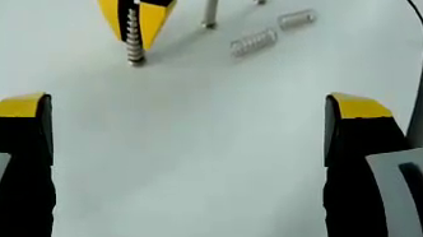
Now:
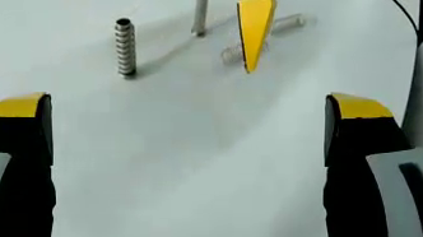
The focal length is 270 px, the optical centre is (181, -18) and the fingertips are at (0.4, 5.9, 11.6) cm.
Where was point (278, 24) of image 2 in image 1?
[288, 19]
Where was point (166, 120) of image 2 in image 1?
[172, 109]
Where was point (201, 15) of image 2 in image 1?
[212, 7]
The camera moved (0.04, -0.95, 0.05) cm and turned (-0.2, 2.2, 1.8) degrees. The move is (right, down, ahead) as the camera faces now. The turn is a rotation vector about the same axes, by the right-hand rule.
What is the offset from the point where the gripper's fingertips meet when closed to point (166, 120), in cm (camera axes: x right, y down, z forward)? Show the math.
In image 1: (172, 109)
Lens distortion: too large to triangulate
Estimated depth ≈ 19.0 cm
Right of the camera ≈ -1.2 cm
Down from the camera ≈ 10.8 cm
From the fingertips = (right, down, depth) - fingertips = (-1.2, 10.8, 19.0) - (0.4, 5.9, 11.6) = (-1.6, 4.9, 7.4) cm
If I closed now, would that point be between the fingertips? no
